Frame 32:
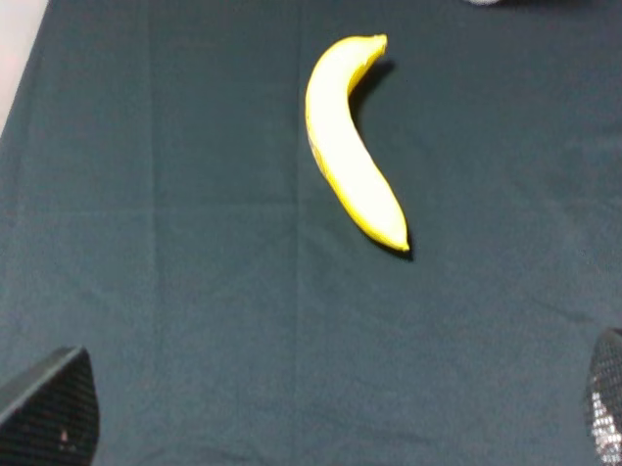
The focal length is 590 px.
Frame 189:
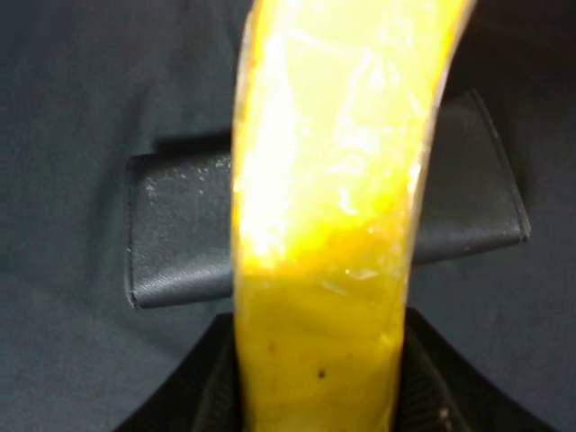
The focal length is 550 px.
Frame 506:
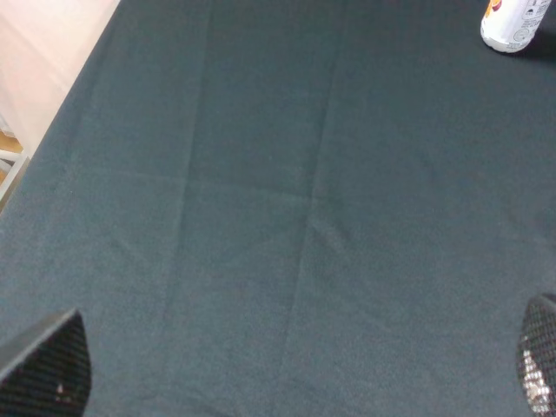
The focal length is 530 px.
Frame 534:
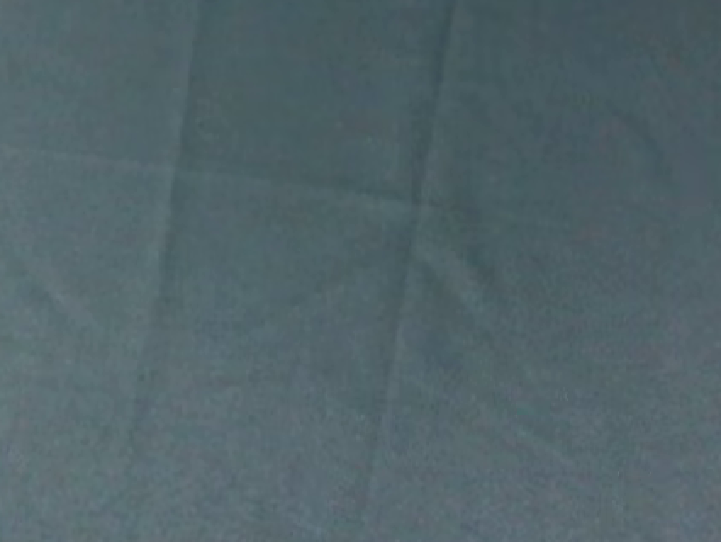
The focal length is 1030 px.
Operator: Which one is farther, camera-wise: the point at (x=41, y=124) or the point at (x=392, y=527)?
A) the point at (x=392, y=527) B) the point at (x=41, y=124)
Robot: B
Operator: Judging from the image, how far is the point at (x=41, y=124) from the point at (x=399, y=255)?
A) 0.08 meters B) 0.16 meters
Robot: B
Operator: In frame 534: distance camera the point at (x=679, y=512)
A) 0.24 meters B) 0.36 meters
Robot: B
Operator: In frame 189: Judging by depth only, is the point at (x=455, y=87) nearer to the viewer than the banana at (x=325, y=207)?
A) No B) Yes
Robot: A
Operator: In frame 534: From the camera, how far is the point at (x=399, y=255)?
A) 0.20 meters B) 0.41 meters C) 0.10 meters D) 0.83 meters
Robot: B
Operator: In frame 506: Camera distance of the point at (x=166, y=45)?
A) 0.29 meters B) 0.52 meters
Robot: B
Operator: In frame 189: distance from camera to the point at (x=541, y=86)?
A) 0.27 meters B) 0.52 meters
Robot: A
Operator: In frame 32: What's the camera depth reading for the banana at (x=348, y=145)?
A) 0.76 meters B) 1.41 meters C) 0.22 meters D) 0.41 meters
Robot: D
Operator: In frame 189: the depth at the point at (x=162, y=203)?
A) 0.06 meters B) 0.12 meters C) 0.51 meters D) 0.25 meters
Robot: D
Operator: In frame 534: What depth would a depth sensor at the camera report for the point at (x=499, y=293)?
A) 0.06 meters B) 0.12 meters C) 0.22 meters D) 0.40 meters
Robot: D
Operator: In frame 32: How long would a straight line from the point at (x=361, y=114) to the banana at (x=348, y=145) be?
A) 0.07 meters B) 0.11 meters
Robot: A
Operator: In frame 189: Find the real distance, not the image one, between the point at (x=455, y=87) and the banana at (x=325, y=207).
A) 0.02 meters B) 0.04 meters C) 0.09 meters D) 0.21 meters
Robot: D
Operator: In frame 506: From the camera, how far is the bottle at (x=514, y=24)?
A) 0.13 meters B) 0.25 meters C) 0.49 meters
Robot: C
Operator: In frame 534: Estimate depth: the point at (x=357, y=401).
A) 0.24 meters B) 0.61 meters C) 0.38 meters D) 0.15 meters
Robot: C
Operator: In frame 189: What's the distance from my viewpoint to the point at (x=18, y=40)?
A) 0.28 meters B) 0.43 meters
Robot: A
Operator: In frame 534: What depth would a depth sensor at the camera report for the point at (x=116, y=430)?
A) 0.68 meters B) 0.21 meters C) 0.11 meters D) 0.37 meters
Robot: D
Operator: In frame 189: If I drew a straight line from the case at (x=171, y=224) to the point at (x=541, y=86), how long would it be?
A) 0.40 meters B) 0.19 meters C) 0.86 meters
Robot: B
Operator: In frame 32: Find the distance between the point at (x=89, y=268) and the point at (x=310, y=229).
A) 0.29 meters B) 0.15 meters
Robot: B
